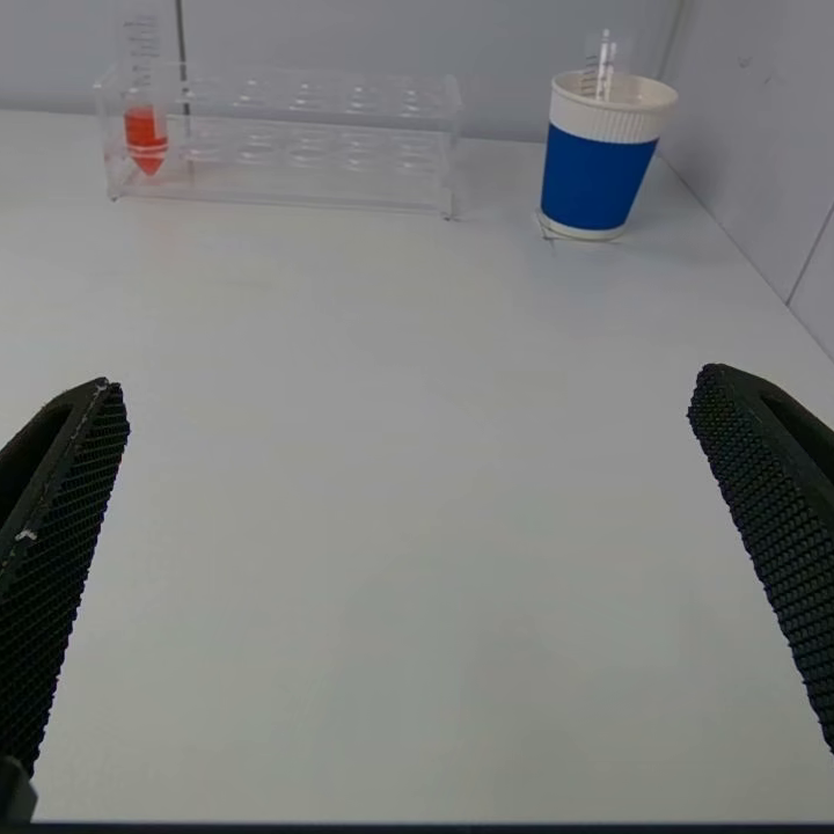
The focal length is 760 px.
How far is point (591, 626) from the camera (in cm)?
25.9
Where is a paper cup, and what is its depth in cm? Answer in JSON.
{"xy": [605, 131], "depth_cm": 45.0}
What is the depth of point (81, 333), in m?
0.38
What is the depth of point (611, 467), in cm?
32.4
